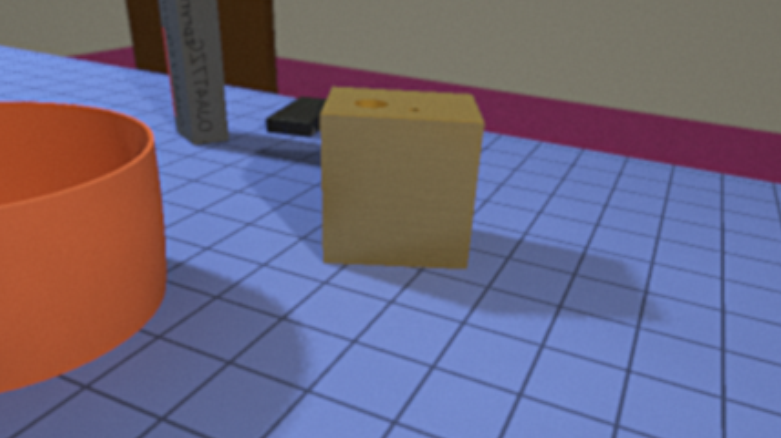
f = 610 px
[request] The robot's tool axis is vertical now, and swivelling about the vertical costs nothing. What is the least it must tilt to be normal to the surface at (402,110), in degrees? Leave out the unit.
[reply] 1
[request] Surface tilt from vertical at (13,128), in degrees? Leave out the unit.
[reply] 1
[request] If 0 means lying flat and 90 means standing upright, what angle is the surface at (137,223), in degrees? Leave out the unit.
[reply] 88
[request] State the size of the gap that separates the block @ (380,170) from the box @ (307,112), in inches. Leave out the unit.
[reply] 5.2
